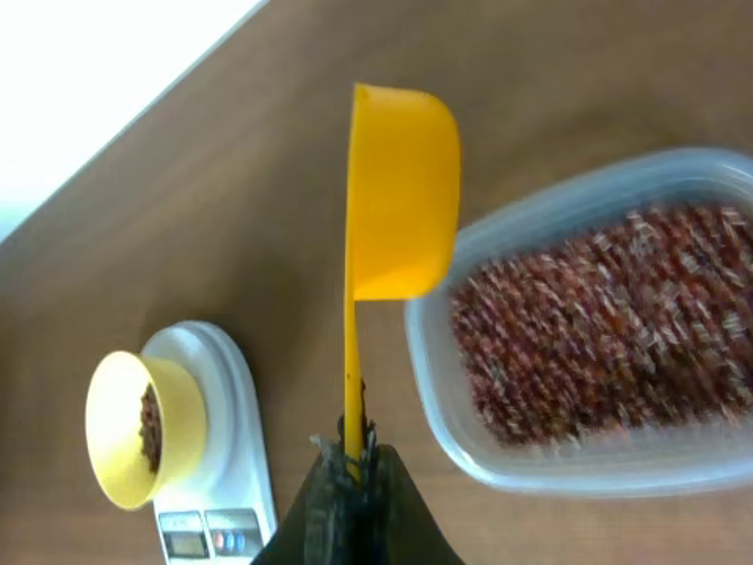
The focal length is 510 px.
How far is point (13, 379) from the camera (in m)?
0.762
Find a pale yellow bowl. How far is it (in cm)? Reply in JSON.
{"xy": [185, 446], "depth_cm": 37.7}
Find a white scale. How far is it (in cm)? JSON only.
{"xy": [217, 520], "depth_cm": 41.7}
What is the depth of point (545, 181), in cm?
28.7
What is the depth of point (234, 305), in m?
0.448
